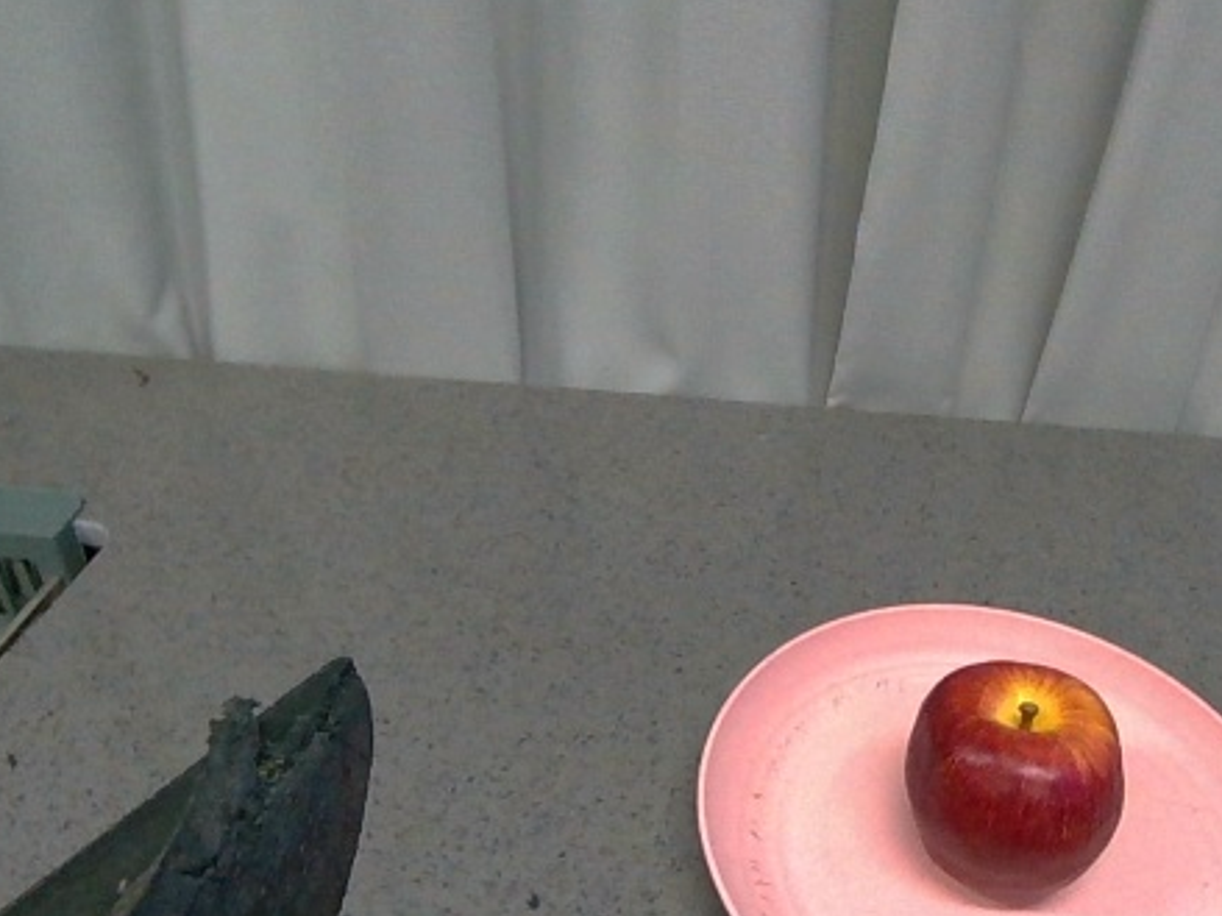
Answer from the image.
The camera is 350 mm above the table.
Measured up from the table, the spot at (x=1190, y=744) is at 22 mm.
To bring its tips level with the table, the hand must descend 279 mm.
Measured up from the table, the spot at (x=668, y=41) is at 223 mm.
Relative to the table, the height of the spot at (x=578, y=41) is 219 mm.
